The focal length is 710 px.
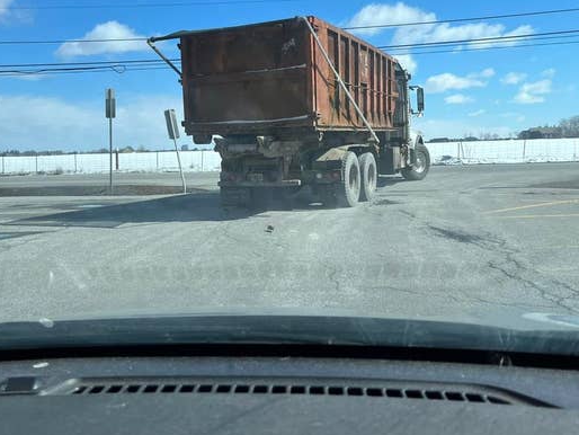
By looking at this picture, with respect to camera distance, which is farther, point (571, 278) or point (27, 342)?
point (571, 278)

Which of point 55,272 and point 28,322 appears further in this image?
point 55,272

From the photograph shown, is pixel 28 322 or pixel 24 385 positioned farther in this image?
pixel 28 322

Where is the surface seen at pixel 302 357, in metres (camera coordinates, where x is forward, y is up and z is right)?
(3.19, -0.63, 0.06)

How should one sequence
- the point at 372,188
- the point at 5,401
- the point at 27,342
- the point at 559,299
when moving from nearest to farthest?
the point at 5,401 < the point at 27,342 < the point at 559,299 < the point at 372,188

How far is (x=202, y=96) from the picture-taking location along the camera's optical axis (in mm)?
13571

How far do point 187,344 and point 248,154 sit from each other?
10.5 meters

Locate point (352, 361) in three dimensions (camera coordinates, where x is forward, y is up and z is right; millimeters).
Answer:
(3126, -626, 272)

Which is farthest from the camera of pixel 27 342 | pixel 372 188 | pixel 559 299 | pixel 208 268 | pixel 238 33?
pixel 372 188

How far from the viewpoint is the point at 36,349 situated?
3.27 meters

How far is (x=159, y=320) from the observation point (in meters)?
3.42

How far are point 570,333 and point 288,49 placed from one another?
406 inches

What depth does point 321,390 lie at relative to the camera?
2.75 metres

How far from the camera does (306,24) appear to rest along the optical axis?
12403 mm

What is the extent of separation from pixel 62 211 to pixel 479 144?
1385 inches

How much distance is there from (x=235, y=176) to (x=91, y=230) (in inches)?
131

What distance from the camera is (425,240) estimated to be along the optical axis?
9658 mm

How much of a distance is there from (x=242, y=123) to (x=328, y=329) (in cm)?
1034

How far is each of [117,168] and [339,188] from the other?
34.3 m

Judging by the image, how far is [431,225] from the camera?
11237 mm

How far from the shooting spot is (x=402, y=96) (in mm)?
19582

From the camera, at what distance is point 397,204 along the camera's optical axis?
15.1m

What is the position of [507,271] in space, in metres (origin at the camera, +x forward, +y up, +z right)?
(7.52, -0.56, 2.29)
